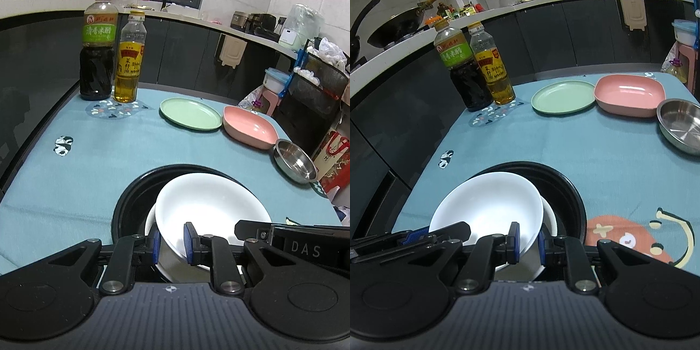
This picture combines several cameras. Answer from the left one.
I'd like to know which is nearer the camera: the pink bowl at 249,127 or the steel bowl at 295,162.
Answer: Going with the steel bowl.
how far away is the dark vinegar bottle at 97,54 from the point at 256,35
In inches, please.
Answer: 57.1 in
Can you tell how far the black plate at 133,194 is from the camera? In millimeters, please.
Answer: The camera is 196 mm from the black plate at 133,194.
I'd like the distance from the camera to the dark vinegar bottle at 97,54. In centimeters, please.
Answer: Close to 34.1 cm.
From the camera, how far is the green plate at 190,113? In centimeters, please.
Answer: 44.3 cm, roughly.
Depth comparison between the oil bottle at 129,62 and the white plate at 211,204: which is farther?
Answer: That would be the oil bottle.
